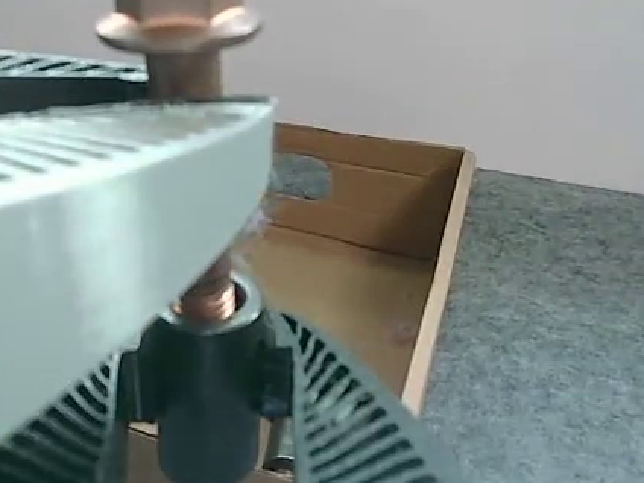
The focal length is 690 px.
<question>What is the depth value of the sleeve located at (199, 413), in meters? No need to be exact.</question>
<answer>approx. 0.11 m</answer>
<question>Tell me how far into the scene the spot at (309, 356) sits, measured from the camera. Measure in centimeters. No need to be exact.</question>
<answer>approx. 11 cm</answer>
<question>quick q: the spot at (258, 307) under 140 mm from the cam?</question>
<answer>yes</answer>
